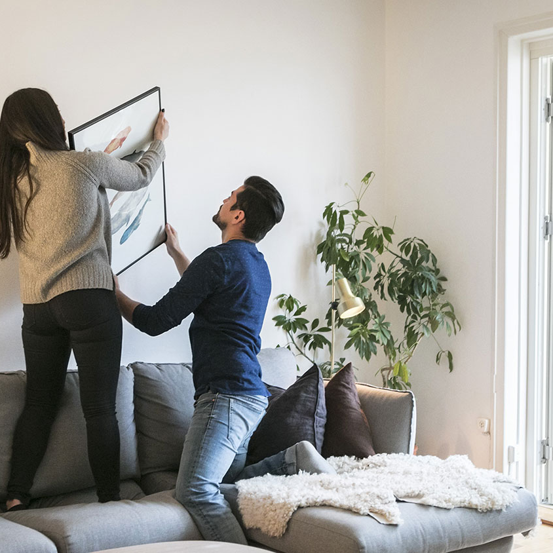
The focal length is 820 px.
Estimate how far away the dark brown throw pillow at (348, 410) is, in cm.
307.4
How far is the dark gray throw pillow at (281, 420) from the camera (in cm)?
299.2
